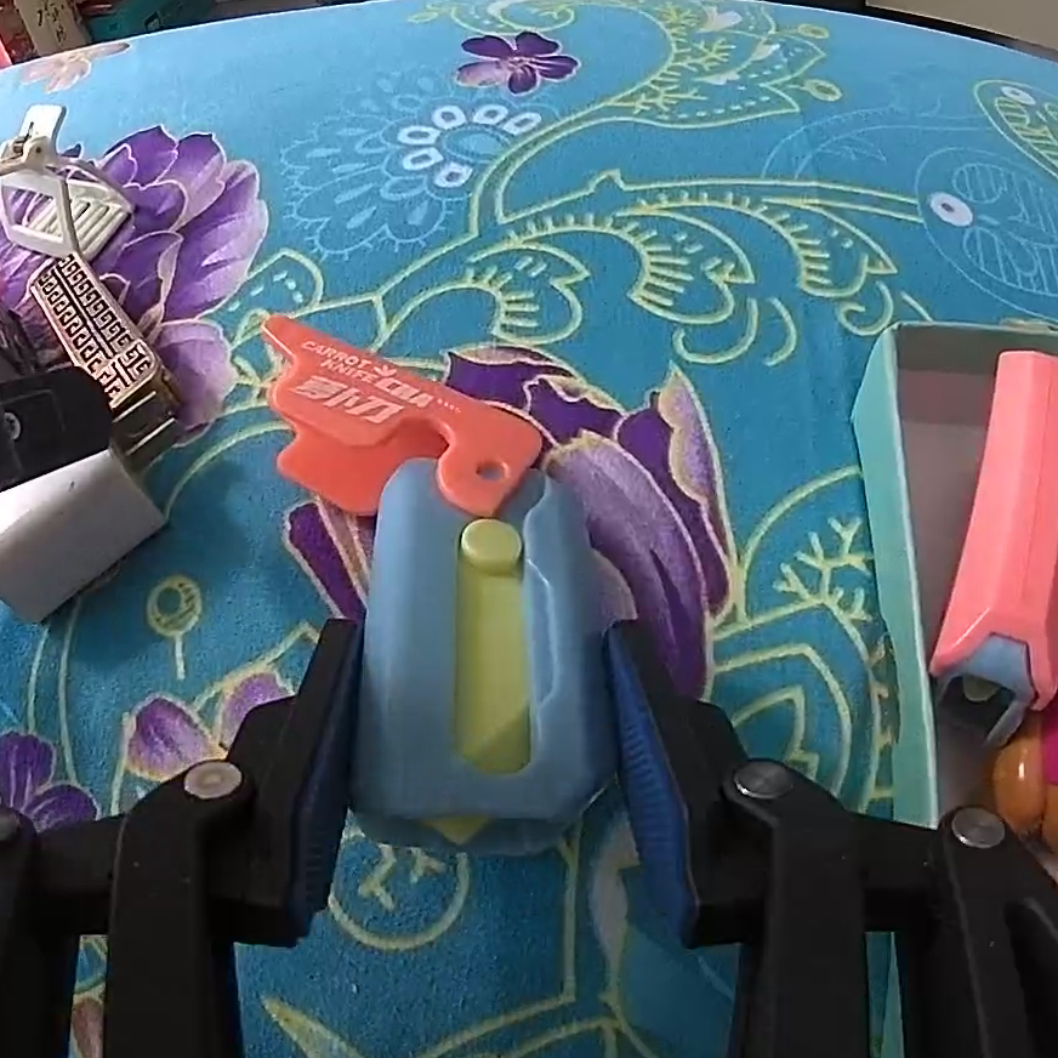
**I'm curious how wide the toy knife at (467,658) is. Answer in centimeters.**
3.7

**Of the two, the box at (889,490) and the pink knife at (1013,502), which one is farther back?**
box

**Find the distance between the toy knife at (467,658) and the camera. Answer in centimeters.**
10.9

